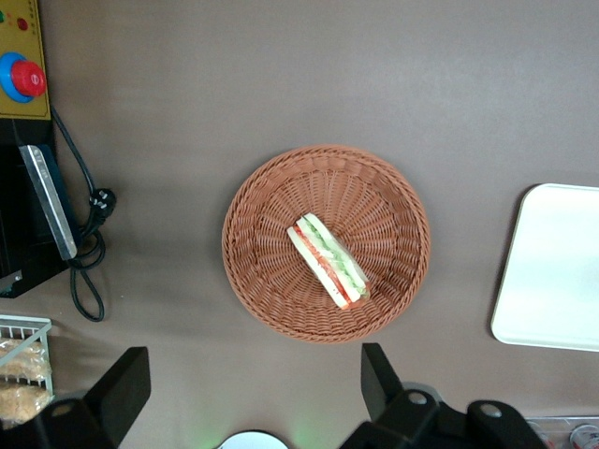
**Held up at the same distance, which would hide a smaller area of the wall behind it, the round reddish-brown basket near (357, 192) or the sandwich? Return JSON.**
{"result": "the sandwich"}

**If you need the longer item, which of the round reddish-brown basket near (357, 192) or the sandwich should you not choose? Return JSON.**
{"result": "the sandwich"}

